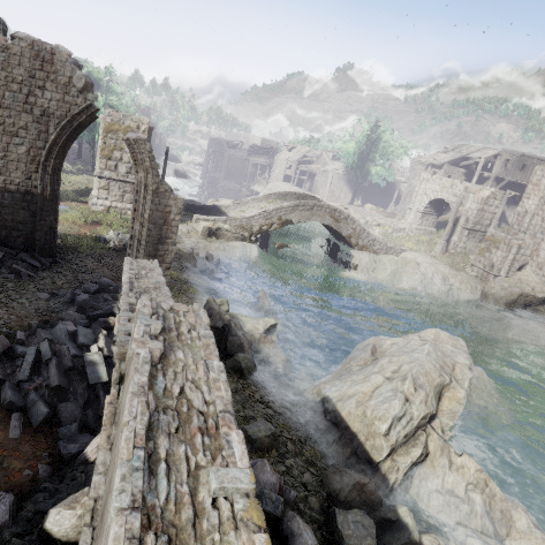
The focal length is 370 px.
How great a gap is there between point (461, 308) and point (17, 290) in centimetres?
2556

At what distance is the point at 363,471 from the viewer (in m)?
8.86

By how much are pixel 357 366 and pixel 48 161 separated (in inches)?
474

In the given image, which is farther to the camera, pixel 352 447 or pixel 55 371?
pixel 352 447

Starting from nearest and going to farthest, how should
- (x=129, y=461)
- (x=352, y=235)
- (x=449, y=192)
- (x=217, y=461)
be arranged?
(x=129, y=461) < (x=217, y=461) < (x=352, y=235) < (x=449, y=192)

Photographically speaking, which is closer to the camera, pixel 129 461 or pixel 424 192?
pixel 129 461

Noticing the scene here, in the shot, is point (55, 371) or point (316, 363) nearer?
point (55, 371)

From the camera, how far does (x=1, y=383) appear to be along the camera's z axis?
6.54 metres

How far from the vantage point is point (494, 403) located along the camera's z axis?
49.4ft

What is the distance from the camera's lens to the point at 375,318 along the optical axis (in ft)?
76.4

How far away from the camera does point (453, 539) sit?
8.42 meters

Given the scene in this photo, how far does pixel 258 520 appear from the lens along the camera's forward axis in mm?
2211

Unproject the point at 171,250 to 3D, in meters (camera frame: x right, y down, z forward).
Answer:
(-4.01, -0.87, 14.14)

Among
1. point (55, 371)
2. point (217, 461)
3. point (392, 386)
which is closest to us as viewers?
point (217, 461)

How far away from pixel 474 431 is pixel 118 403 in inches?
571

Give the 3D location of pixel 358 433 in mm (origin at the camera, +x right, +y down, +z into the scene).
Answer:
(2033, 3860, 9345)

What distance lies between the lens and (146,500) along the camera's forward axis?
7.03 ft

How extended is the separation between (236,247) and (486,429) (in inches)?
655

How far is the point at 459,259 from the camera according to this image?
3388 cm

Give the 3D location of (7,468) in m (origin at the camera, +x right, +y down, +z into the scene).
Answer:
(-3.80, 2.80, 5.09)

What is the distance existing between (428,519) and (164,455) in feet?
28.5

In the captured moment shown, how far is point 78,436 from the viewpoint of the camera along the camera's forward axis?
19.5 feet

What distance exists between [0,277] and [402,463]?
12.0 m
